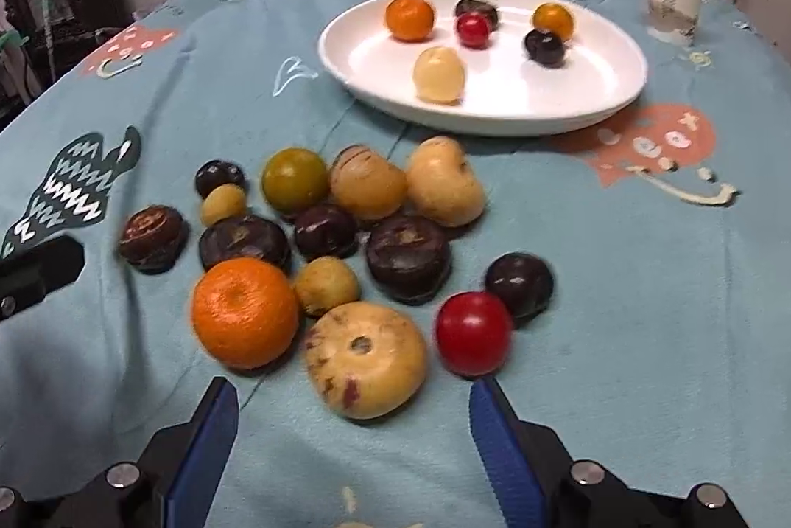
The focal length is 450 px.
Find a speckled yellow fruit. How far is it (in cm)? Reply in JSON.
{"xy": [365, 358], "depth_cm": 15.7}
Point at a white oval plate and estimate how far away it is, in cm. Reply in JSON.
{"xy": [576, 96], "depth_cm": 28.3}
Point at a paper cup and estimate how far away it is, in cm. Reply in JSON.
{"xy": [672, 0], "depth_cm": 30.7}
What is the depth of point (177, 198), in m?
0.276
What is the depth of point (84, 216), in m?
0.281
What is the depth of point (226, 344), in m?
0.171
